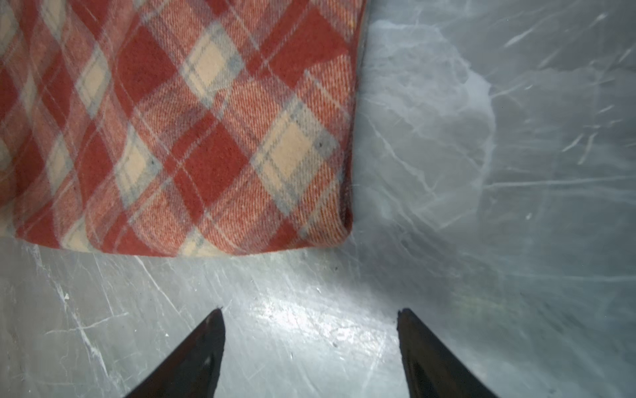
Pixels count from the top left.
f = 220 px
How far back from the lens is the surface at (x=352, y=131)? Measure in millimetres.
126 millimetres
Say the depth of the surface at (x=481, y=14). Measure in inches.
4.2 inches
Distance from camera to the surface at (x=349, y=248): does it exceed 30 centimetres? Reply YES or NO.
NO
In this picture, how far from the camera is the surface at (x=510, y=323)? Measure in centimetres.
10.2 centimetres
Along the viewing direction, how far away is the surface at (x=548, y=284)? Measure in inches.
3.9 inches
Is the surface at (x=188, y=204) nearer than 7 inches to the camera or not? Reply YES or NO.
YES
